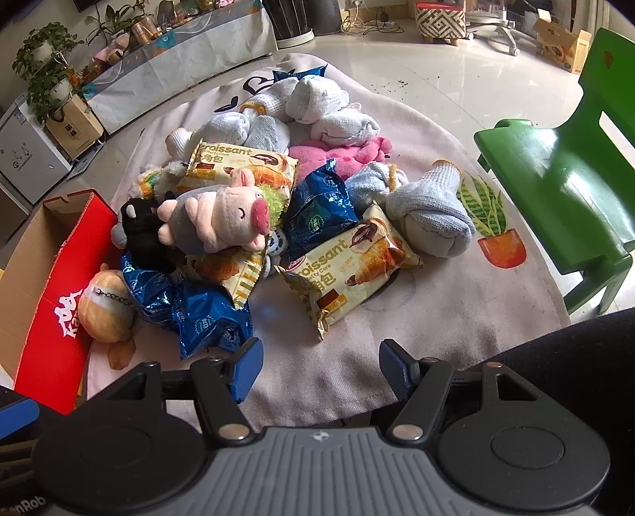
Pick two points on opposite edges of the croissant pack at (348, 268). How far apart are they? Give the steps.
True size ≈ 10.5 cm
Opposite edges: (301, 300), (399, 235)
Size in pixels = sqrt((399 - 301)^2 + (300 - 235)^2) = 118 px
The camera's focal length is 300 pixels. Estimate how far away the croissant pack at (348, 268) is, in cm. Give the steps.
Depth = focal length * true size / size in pixels = 300 * 10.5 / 118 = 26.7 cm
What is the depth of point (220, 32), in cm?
113.4
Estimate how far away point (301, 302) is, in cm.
28.7
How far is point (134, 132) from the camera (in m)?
1.298
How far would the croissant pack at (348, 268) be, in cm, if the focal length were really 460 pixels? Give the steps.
Depth = focal length * true size / size in pixels = 460 * 10.5 / 118 = 40.9 cm
